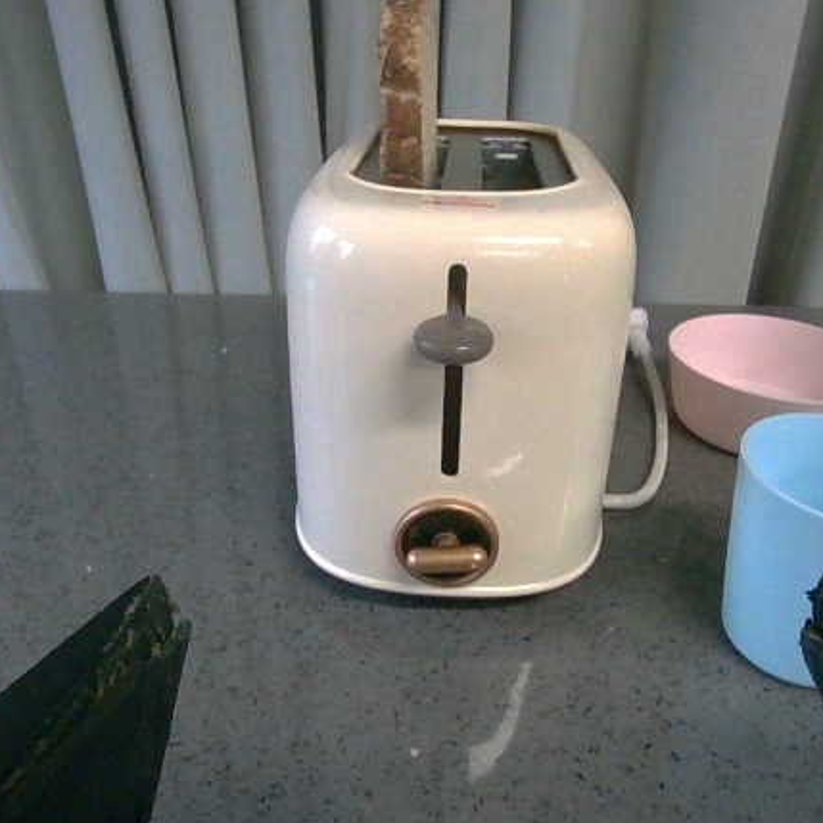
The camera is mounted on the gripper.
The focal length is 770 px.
Q1. Using clock directions with 12 straight ahead, is the pink bowl at 745,369 nearer 3 o'clock or 9 o'clock for someone behind the camera facing the same way?
1) 9 o'clock
2) 3 o'clock
A1. 2

Q2. If you stood where the camera is, facing the same way, which way, right or left, would you turn your head to look straight at the pink bowl at 745,369?
1) right
2) left
A2. 1

